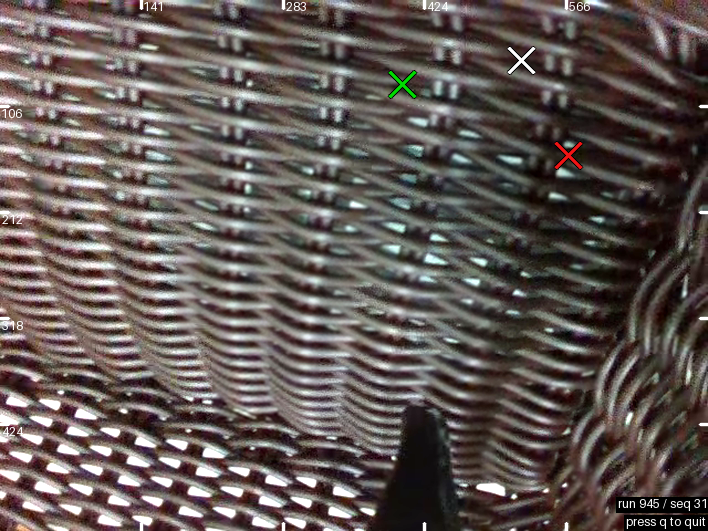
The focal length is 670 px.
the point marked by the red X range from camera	0.151 meters.
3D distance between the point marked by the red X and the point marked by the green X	0.040 meters.
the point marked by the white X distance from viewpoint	0.144 meters.
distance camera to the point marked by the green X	0.153 meters.
